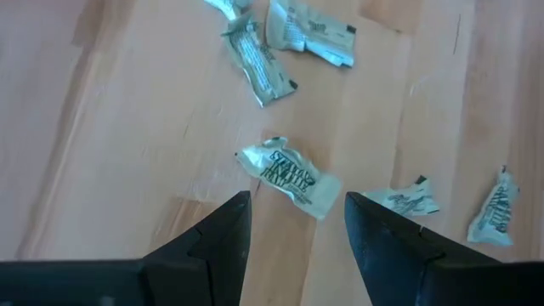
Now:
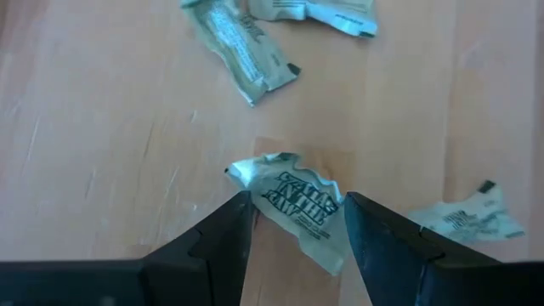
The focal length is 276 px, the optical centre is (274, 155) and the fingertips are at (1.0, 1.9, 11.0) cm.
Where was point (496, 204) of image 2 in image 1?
[425, 191]
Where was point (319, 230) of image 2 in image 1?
[303, 196]
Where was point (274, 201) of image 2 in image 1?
[270, 178]
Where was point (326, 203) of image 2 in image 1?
[306, 176]
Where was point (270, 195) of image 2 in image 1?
[267, 173]
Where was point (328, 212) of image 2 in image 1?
[308, 183]
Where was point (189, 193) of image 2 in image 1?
[213, 164]
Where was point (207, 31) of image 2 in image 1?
[237, 52]
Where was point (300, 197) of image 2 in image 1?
[288, 173]
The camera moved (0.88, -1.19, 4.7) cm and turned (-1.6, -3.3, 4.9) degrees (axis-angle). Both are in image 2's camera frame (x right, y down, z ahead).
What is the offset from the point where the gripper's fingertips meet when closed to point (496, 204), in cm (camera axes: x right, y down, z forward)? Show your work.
Same point in image 1: (425, 191)
Lens distortion: small
Corrected for the turn = (425, 191) rotated by (1.6, 3.3, -4.9) degrees = (448, 170)
Shift in x = 448 - 496 = -48 px
Pixels from centre = 448 - 274 = 174 px
Depth = (focal length * move right - pixels from centre * move ahead) / shift = (276 * 0.88 - 174 * 4.7) / (-48) = (242.88 - 817.8) / (-48) = -574.92 / (-48) = 12.0 cm
Right of the camera ≈ 9.8 cm
Down from the camera ≈ 2.1 cm
From the fingertips = (right, down, depth) - fingertips = (9.8, 2.1, 12.0) - (1.0, 1.9, 11.0) = (8.8, 0.2, 1.0) cm
Between the fingers? no
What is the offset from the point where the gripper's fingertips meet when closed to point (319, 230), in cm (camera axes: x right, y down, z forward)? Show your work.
Same point in image 1: (303, 196)
Lens distortion: small
Corrected for the turn = (303, 196) rotated by (1.6, 3.3, -4.9) degrees = (322, 185)
Shift in y = 185 - 230 = -45 px
Pixels from centre = 185 - 155 = 30 px
Depth = (focal length * move down - pixels from centre * move ahead) / shift = (276 * (-1.19) - 30 * 4.7) / (-45) = (-328.44 - 141) / (-45) = -469.44 / (-45) = 10.4 cm
Right of the camera = (x - centre x) * depth / focal length = (319 - 274) * 10.4 / 276 = 1.7 cm
Down from the camera = (y - centre y) * depth / focal length = (230 - 155) * 10.4 / 276 = 2.8 cm
From the fingertips = (right, down, depth) - fingertips = (1.7, 2.8, 10.4) - (1.0, 1.9, 11.0) = (0.7, 0.9, -0.6) cm
Between the fingers? yes
